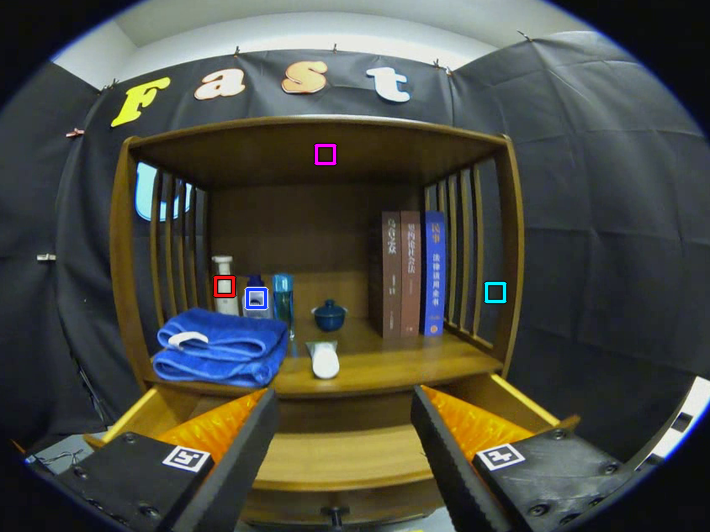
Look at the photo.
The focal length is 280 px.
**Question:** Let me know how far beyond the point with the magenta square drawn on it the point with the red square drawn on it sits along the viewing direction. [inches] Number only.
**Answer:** 3.0

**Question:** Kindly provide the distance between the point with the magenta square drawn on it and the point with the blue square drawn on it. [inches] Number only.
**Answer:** 13.3

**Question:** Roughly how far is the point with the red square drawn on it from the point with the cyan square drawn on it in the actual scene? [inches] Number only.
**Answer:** 35.3

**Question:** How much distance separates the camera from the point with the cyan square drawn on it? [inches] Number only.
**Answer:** 36.8

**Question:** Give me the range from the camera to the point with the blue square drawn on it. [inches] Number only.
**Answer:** 20.6

